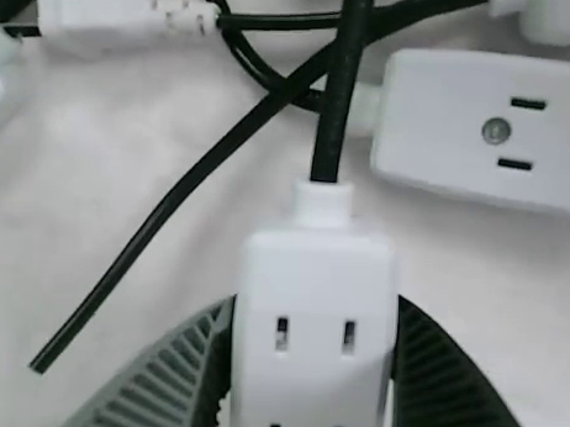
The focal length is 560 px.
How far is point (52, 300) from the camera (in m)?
0.164
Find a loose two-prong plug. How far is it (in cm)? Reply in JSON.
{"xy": [111, 11], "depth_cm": 12.9}
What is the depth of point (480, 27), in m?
0.131
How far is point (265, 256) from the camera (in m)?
0.102
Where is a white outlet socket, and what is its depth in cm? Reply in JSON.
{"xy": [313, 377], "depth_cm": 10.4}
